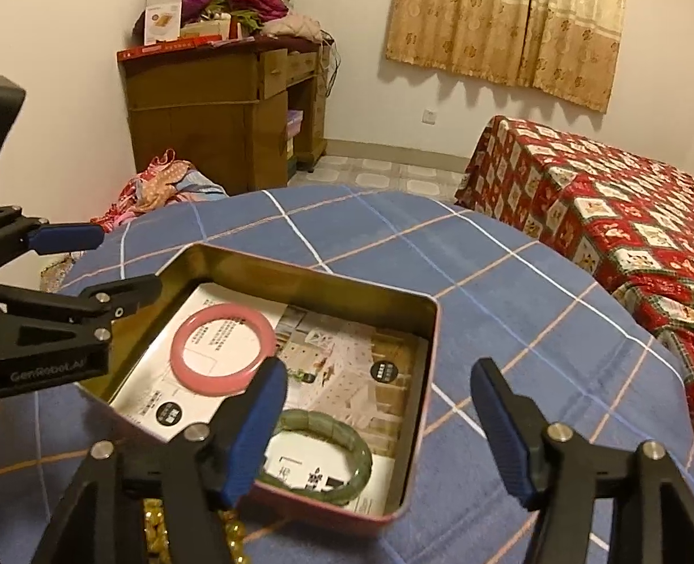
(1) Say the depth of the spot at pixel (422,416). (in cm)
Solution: 15.7
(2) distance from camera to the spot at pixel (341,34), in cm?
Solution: 174.9
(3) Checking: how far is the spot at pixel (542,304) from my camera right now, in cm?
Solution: 28.7
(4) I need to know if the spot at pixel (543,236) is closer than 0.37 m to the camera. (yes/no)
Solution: No
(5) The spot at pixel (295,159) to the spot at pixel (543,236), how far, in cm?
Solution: 156.5
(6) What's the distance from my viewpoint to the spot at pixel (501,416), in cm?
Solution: 8.2
